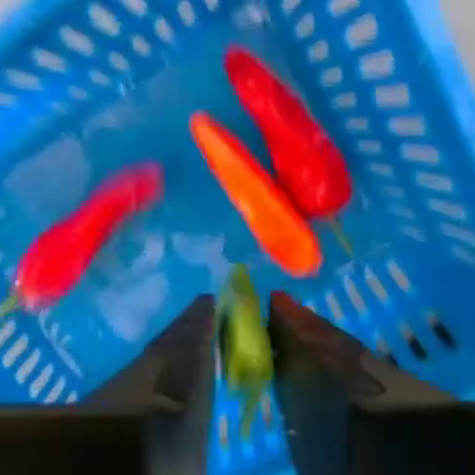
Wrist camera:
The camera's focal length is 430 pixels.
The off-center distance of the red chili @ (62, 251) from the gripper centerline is 0.052 metres to the left.
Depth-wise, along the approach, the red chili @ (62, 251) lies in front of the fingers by 0.018 metres.
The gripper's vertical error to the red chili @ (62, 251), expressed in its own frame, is 0.008 metres up.
